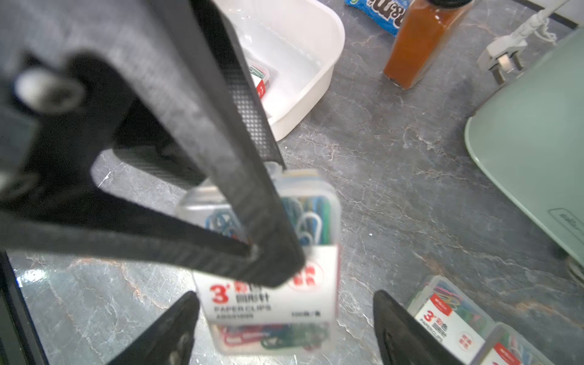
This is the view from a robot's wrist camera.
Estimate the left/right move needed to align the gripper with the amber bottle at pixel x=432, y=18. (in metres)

It comes to 0.129 m right.

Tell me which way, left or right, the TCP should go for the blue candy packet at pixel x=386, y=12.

Right, that's it.

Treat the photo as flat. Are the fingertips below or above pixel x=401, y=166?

The fingertips appear below pixel x=401, y=166 in the photo.

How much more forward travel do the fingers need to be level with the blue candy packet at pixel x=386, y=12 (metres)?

About 0.273 m, forward only.

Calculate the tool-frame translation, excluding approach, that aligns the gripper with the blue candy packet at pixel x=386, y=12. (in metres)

The gripper should go 0.130 m right and 0.155 m up.

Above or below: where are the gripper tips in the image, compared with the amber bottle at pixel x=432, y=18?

In the image, the gripper tips are below the amber bottle at pixel x=432, y=18.

